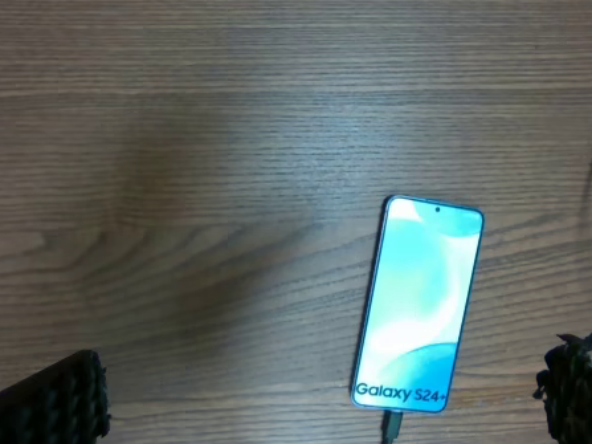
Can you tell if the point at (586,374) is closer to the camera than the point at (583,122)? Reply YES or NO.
YES
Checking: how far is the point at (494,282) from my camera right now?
0.324 m
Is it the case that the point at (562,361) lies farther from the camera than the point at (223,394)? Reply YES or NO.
NO
